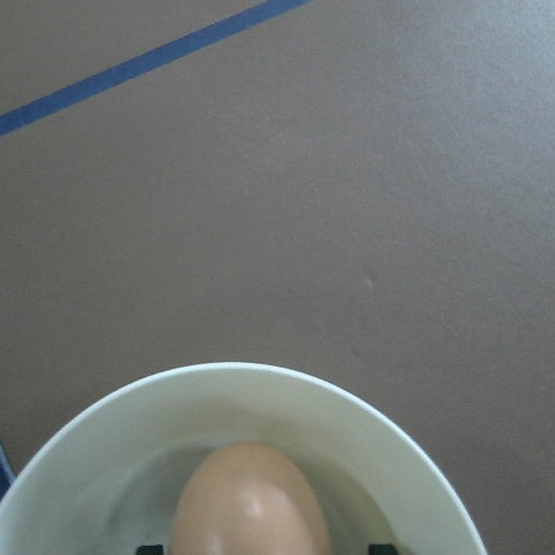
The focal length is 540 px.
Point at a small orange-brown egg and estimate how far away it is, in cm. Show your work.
Position in the image: (250, 503)
Opposite edges: (179, 498), (317, 498)
Apparent span = 317 - 179 = 138 px
Real span ≈ 4.0 cm
Depth = focal length · real span / apparent span = 540 · 4.0 / 138 = 15.7 cm
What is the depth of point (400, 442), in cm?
15.2
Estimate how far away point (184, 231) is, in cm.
20.8
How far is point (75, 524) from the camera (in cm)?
15.5
